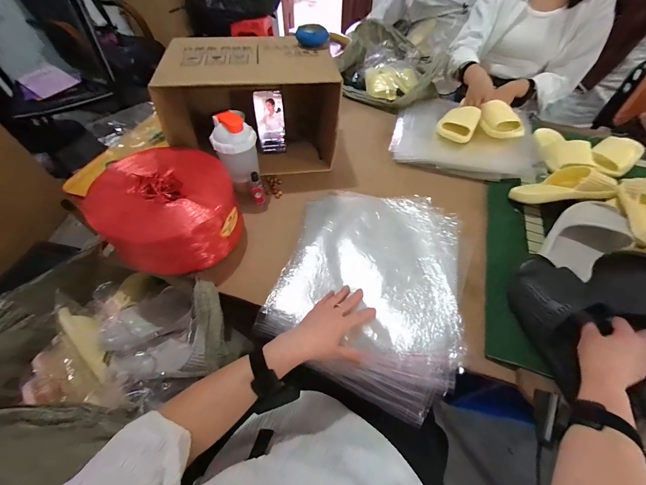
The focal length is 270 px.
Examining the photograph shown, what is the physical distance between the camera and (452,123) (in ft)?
2.826

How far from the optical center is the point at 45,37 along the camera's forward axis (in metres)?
1.835

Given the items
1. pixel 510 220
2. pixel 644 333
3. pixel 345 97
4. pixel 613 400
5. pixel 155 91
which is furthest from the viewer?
pixel 345 97

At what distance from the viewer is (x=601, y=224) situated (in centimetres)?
56.7

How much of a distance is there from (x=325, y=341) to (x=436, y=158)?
2.153ft

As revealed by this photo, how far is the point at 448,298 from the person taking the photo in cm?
52.7

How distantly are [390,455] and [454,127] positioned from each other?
86.8cm

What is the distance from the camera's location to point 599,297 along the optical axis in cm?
48.0

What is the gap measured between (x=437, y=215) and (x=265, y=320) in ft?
1.505

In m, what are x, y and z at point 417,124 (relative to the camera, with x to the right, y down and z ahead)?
(0.315, -0.394, 0.917)

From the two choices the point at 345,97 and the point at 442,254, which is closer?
the point at 442,254

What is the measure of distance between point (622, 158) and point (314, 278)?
1.005 meters

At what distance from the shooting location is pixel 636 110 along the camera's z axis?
1.248 metres

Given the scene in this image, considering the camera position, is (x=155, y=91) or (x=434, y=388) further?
(x=155, y=91)

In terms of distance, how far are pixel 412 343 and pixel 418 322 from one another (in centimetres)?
4.2

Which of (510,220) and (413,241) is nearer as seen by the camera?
(413,241)

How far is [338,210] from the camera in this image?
0.669m

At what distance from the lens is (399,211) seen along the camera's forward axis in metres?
0.672

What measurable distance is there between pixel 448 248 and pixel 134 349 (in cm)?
68.6

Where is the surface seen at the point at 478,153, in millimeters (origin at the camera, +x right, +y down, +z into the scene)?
(464, -267, 819)

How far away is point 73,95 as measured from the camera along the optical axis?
5.091 feet

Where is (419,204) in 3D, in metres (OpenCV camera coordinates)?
(0.242, -0.095, 0.690)

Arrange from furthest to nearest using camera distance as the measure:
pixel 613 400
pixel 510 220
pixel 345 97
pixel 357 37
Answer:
pixel 357 37 → pixel 345 97 → pixel 510 220 → pixel 613 400
